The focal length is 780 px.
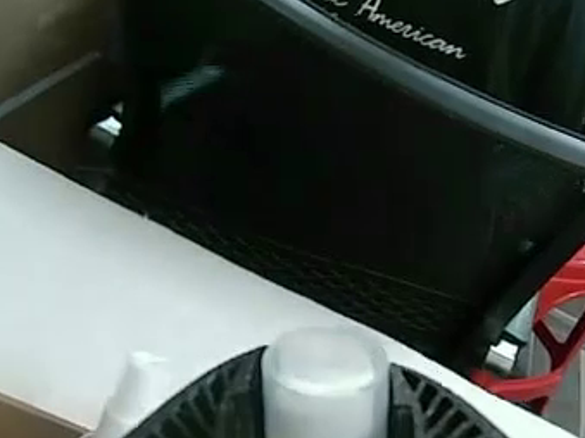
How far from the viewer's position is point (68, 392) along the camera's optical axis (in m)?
0.483

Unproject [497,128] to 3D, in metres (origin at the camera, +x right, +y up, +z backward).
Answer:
(0.160, 0.071, -0.600)

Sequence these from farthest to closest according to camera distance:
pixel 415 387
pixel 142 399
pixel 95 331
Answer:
1. pixel 95 331
2. pixel 142 399
3. pixel 415 387

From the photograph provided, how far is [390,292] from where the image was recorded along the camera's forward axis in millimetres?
845

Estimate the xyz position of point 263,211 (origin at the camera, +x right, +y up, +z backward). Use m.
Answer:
(-0.032, 0.008, -0.861)

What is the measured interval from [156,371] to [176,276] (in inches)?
11.45

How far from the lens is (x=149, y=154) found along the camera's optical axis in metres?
0.900

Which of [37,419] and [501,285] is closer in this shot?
[37,419]

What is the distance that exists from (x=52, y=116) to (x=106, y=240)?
144.8 cm

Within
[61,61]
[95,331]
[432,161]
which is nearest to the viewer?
[95,331]

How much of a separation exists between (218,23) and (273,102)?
87mm

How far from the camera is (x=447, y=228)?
758 millimetres

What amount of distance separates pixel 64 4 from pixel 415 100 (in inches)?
55.49

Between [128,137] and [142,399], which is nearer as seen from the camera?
[142,399]

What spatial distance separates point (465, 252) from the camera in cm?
77.2

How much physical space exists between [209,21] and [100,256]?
0.256 m

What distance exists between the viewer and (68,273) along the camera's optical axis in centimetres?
56.5

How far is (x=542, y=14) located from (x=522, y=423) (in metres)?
0.431

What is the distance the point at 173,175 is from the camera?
0.897m

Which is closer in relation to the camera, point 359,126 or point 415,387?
point 415,387

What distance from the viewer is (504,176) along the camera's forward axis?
67.6 cm

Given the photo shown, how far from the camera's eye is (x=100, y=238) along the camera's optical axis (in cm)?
60.2

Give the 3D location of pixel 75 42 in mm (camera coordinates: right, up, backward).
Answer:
(-516, 421, -1965)
